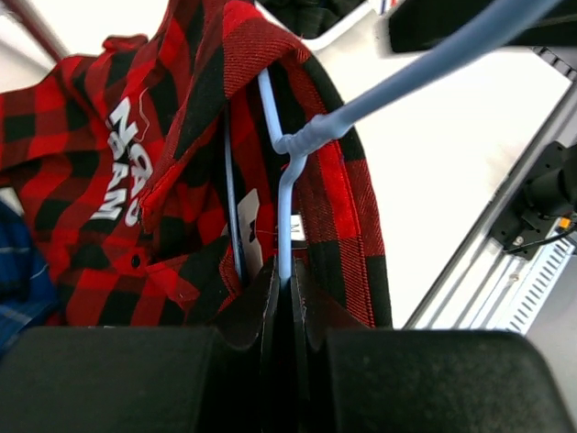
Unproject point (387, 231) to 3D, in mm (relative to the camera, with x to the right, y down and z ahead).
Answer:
(138, 21, 496)

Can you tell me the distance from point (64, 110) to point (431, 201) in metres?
0.497

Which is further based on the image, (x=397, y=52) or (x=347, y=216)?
(x=347, y=216)

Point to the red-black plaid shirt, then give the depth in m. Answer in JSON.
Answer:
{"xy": [181, 160], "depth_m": 0.165}

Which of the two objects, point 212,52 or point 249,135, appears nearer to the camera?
point 212,52

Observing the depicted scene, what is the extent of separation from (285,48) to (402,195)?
0.422m

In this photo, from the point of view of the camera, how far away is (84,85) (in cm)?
38.8

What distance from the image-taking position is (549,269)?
0.510 meters

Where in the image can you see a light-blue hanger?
(287,202)

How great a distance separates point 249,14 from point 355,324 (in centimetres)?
12.2

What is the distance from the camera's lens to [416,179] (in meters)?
0.520

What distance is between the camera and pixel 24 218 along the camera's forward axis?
434 mm

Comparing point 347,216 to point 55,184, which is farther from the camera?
point 55,184

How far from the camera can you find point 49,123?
42.9cm

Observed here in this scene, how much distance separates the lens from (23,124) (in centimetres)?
43.1

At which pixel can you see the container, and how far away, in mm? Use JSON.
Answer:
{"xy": [340, 25], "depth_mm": 444}

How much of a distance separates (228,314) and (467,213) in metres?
0.514

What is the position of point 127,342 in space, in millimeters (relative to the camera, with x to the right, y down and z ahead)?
(-15, 12, 34)

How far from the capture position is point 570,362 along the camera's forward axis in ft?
1.599

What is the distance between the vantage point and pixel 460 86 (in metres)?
0.568
